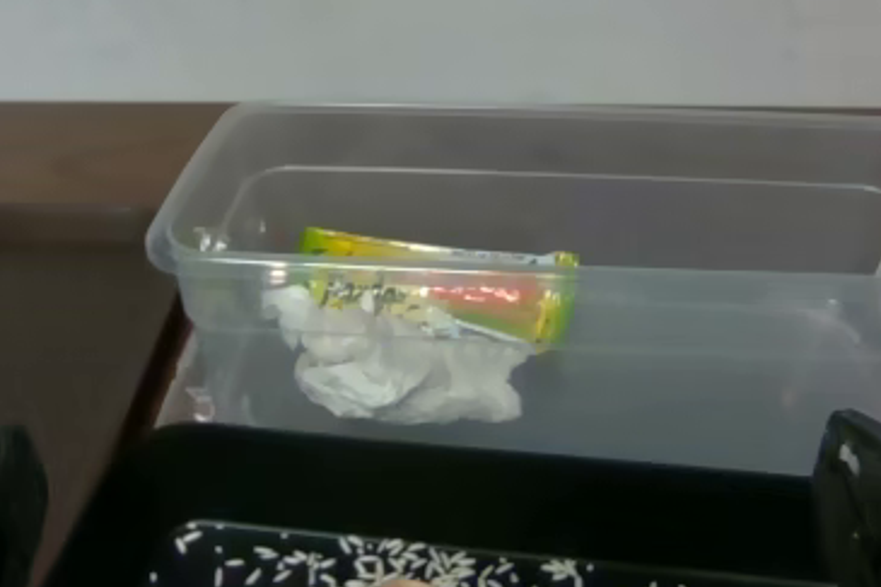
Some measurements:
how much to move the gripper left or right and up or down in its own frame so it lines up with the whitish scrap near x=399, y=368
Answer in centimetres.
The gripper should go 0.6 cm to the left and 10.6 cm down.
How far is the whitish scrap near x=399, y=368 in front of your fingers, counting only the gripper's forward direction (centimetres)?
That'd be 16.6 cm.
